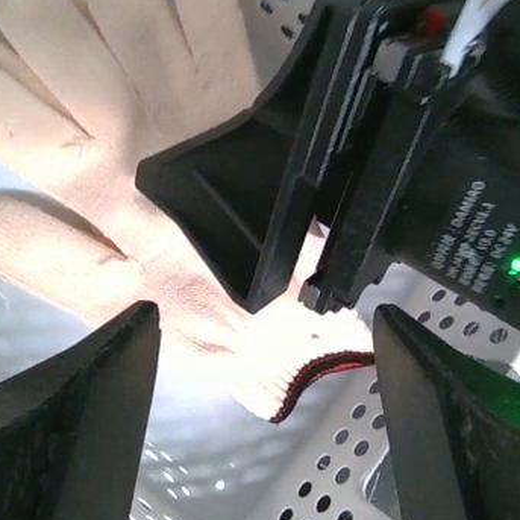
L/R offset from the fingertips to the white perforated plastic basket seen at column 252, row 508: 7 mm to the left
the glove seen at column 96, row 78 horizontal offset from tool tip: 71 mm to the left
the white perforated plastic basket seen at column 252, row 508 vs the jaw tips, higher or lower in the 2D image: lower
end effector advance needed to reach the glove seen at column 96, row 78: 124 mm
